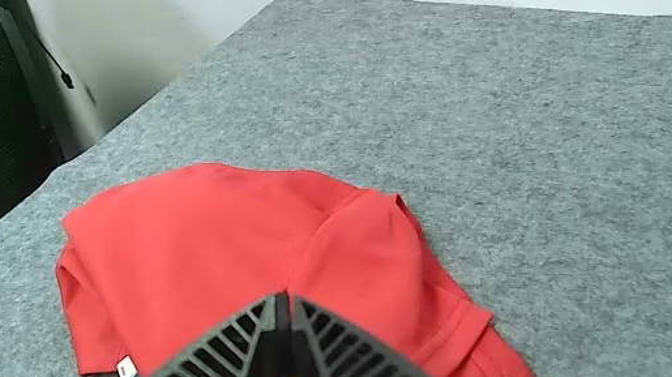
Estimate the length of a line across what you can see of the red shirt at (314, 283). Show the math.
True size ≈ 23.0 cm
Edge pixels: (61, 259), (470, 299)
Size in pixels = √((470 − 61)² + (299 − 259)²) = 411 px
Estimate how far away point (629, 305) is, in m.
0.275
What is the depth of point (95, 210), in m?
0.340
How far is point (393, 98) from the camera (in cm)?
44.0
